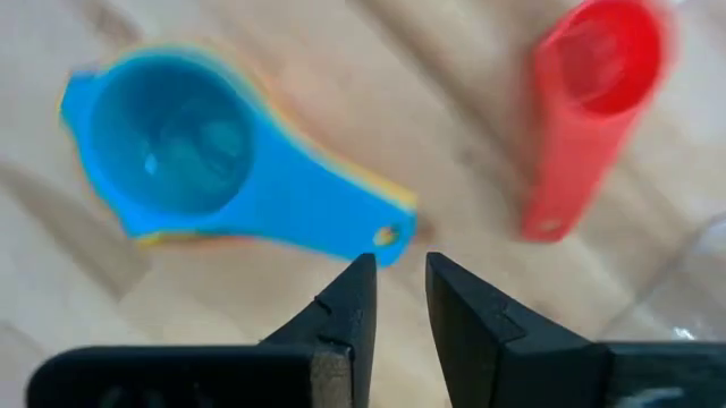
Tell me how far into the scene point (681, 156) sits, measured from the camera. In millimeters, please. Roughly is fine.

Point (681, 156) appears at a camera distance of 220 mm.

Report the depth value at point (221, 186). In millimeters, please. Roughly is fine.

The camera is separated from point (221, 186) by 157 mm.

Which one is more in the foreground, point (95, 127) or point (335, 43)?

Point (95, 127) and point (335, 43) differ in depth, and the closer of them is point (95, 127).

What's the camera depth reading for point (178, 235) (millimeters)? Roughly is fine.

Seen from the camera, point (178, 235) lies at a depth of 147 mm.

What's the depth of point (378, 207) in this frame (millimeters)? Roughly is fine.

The camera is separated from point (378, 207) by 156 mm.

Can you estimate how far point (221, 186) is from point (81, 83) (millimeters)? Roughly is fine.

The distance from point (81, 83) to point (221, 186) is 61 mm.

